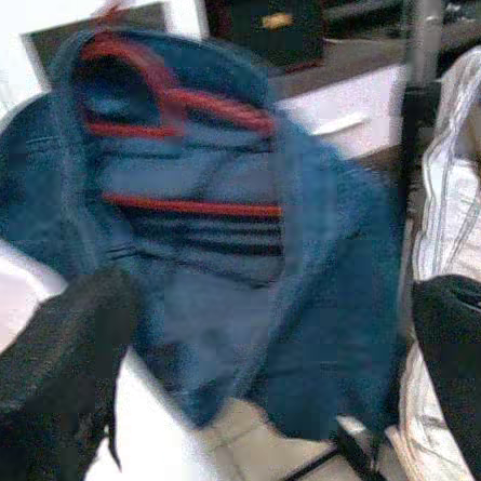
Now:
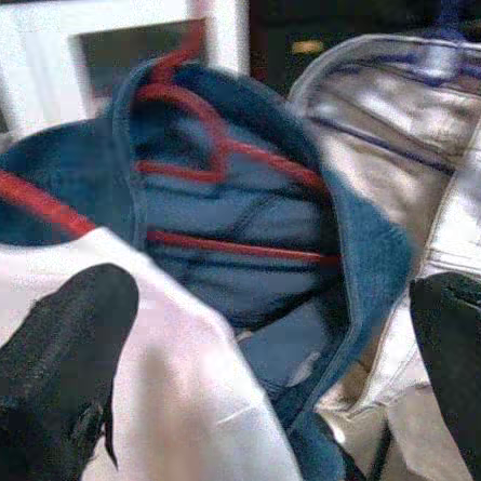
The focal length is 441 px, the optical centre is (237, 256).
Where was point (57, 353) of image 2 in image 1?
on the gripper
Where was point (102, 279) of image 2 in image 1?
on the gripper
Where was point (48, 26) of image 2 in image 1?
out of view
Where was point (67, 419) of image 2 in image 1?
on the gripper
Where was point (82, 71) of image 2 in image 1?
[40, 67]
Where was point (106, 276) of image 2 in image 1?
on the gripper
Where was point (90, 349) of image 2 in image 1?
on the gripper
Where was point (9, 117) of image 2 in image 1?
out of view
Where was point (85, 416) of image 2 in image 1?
on the gripper
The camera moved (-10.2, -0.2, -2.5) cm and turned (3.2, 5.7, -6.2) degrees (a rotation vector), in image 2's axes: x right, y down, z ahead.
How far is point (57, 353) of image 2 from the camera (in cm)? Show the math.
In image 1: it moves with the camera, so can't triangulate
Depth by eye ~ 6.7 cm
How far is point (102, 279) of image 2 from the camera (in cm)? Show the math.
In image 1: it moves with the camera, so can't triangulate
Depth by eye ~ 8.9 cm
